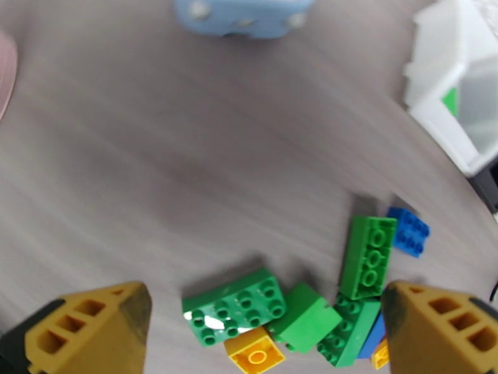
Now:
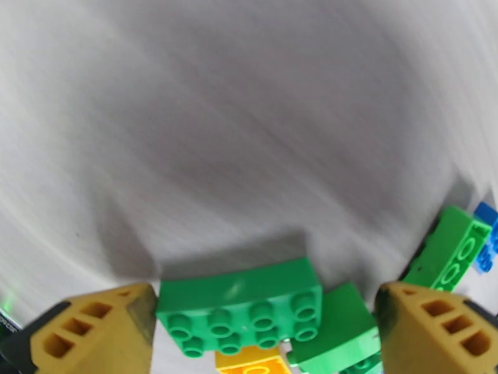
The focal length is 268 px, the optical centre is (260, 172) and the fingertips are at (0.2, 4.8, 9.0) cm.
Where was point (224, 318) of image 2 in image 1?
[223, 305]
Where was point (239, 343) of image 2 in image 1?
[237, 325]
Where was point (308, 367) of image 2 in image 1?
[287, 336]
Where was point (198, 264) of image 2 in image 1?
[202, 284]
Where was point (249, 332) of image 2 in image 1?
[241, 314]
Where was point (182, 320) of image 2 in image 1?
[199, 313]
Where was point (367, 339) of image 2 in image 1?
[321, 309]
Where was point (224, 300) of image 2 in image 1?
[221, 296]
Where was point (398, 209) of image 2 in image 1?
[314, 227]
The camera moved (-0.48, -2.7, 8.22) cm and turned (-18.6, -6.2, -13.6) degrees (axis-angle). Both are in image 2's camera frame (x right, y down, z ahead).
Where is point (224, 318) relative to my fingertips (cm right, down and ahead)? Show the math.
Match in image 1: (223, 305)
Lens distortion: small
Without the rotation = (223, 305) rotated by (18.6, 6.2, 13.6) degrees = (237, 201)
Parallax in y = 201 - 318 = -117 px
Pixels from centre = 201 - 172 = 29 px
Depth = (focal length * move down - pixels from centre * move ahead) / parallax = (268 * (-2.7) - 29 * 8.22) / (-117) = (-723.6 - 238.38) / (-117) = -961.98 / (-117) = 8.2 cm
Right of the camera ~ -1.3 cm
Down from the camera ~ 5.1 cm
Offset = (right, down, depth) - fingertips = (-1.3, 5.1, 8.2) - (0.2, 4.8, 9.0) = (-1.5, 0.3, -0.8) cm
Would the fingertips close on that exact spot? yes
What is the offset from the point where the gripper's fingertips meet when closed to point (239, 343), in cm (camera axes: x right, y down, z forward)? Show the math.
Match in image 1: (237, 325)
Lens distortion: small
Without the rotation = (237, 325) rotated by (18.6, 6.2, 13.6) degrees = (245, 220)
Parallax in y = 220 - 343 = -123 px
Pixels from centre = 220 - 172 = 48 px
Depth = (focal length * move down - pixels from centre * move ahead) / parallax = (268 * (-2.7) - 48 * 8.22) / (-123) = (-723.6 - 394.56) / (-123) = -1118.16 / (-123) = 9.1 cm
Right of the camera ~ -0.9 cm
Down from the camera ~ 6.9 cm
Offset = (right, down, depth) - fingertips = (-0.9, 6.9, 9.1) - (0.2, 4.8, 9.0) = (-1.1, 2.1, 0.1) cm
Would the fingertips close on that exact spot? no
